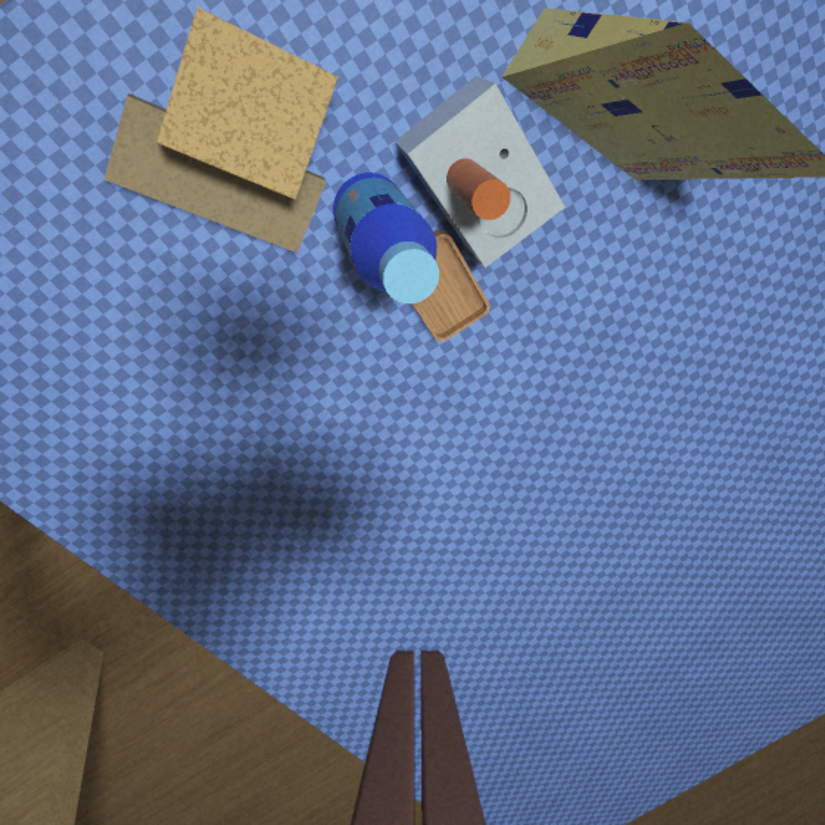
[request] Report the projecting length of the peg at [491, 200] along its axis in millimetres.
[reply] 54
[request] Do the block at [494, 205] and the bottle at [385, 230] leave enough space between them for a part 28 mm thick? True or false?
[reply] false
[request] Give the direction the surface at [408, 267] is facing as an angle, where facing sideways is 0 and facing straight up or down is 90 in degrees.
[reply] 90
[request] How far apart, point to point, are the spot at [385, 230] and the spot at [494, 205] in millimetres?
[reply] 65
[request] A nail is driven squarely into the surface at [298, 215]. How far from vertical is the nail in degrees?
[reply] 0
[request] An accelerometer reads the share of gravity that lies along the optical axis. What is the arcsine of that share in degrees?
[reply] 56
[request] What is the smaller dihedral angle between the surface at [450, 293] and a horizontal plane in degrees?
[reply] 0
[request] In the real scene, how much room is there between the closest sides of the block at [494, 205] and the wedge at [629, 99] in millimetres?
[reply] 13
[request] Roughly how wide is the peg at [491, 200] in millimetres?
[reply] 23
